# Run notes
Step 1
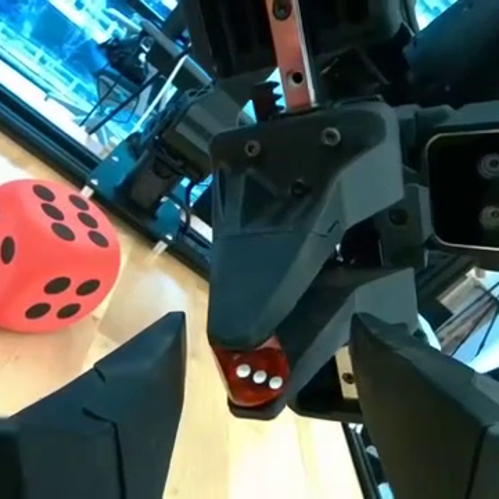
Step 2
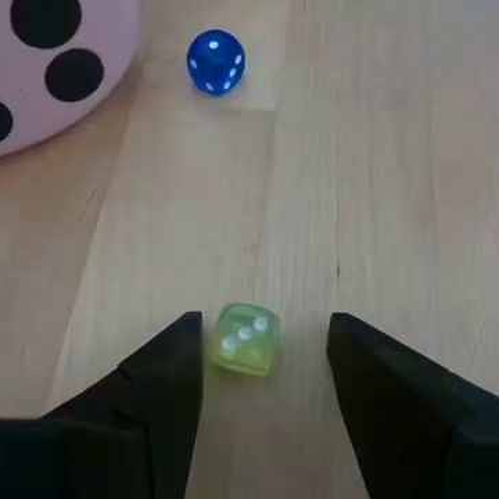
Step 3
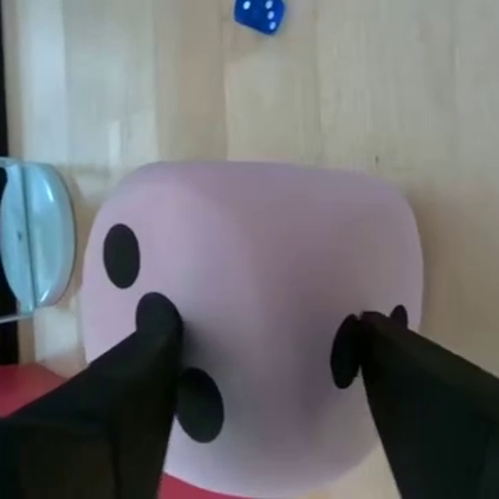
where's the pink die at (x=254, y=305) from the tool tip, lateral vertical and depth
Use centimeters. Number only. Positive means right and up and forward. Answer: (-0.4, 1.6, -1.7)
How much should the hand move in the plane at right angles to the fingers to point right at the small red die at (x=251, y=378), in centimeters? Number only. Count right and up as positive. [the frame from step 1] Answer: (-0.3, -1.3)
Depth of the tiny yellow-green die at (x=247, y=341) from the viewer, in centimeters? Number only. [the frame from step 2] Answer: 10.2
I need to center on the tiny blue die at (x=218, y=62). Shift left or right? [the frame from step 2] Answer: left
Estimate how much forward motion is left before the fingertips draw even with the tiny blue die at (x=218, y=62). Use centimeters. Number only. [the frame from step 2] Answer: 5.4
